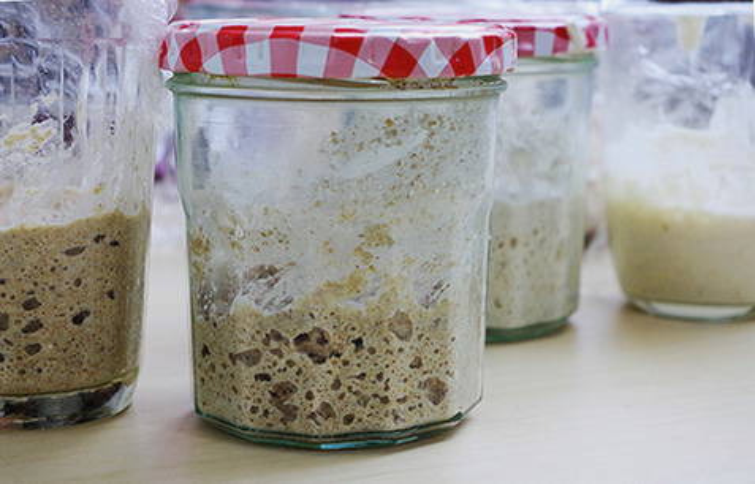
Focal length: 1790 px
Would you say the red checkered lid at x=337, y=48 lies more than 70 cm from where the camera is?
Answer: no
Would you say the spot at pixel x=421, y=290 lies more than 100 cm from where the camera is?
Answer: no
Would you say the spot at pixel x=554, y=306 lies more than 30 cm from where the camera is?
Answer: yes
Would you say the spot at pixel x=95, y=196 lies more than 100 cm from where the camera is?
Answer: no
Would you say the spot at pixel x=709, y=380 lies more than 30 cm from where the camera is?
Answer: yes
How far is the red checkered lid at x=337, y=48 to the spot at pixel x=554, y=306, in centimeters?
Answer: Close to 18.1 cm.
